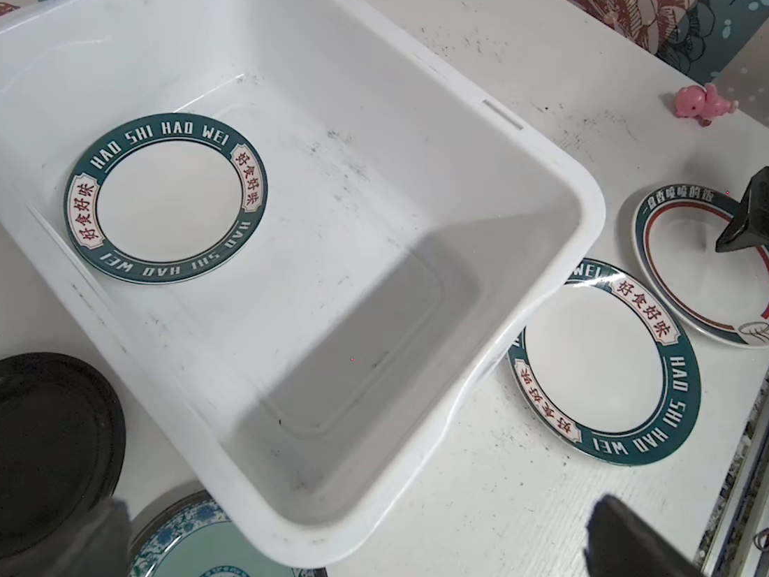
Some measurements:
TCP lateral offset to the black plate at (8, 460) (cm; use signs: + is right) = -25.1
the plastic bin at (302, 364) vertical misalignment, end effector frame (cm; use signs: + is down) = 17.7
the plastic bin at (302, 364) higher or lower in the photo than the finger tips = higher
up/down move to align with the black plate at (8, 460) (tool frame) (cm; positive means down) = 19.5
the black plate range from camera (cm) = 34.3
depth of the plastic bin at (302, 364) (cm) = 40.5
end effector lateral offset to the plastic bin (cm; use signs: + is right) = -4.3
